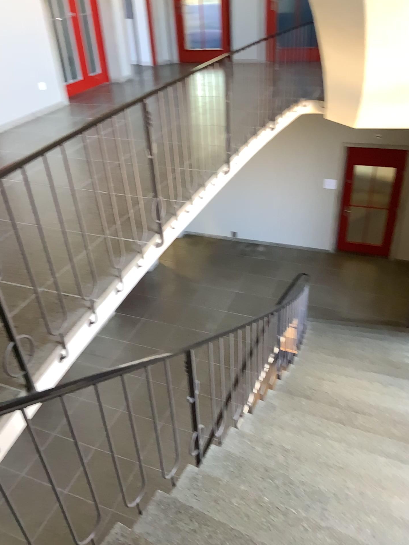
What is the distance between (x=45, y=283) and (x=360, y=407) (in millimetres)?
2951

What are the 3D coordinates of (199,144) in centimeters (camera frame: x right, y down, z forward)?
(-4, -107, 381)

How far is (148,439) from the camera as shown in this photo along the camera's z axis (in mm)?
2118

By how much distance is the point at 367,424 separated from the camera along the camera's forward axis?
12.2 feet

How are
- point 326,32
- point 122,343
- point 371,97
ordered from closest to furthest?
1. point 122,343
2. point 326,32
3. point 371,97

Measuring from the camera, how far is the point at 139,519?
2190 mm

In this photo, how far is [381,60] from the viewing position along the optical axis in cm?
351

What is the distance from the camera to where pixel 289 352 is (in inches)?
179

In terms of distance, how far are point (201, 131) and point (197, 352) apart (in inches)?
82.2

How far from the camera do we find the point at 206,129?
3.90 metres

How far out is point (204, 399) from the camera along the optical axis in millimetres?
2709

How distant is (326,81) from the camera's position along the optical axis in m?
4.08

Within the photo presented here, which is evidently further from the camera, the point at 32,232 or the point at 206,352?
the point at 32,232

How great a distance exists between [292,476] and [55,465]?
1.67 m

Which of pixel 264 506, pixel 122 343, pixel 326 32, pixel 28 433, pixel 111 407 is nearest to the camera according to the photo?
pixel 28 433

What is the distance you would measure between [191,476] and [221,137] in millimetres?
2732

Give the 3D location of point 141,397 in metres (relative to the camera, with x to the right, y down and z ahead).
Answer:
(-0.29, 0.57, 2.10)

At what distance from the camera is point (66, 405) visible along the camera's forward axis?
1.72 meters

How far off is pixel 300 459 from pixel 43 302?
74.7 inches

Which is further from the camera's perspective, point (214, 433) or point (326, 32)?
point (326, 32)

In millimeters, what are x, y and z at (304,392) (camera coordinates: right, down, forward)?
(923, 1107, 4220)

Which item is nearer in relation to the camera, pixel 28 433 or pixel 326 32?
pixel 28 433

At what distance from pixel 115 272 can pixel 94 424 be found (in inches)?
49.0
